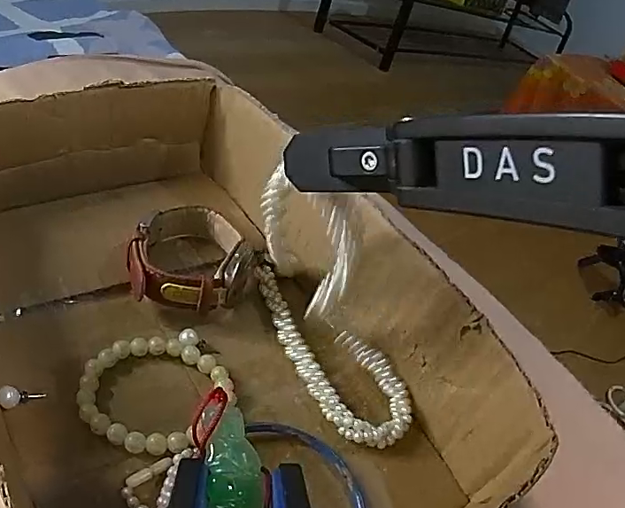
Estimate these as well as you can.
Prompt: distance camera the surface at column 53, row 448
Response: 17.2 cm

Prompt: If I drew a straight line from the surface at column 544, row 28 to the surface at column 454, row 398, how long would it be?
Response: 287.4 cm

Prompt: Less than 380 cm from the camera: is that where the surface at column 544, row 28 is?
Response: yes

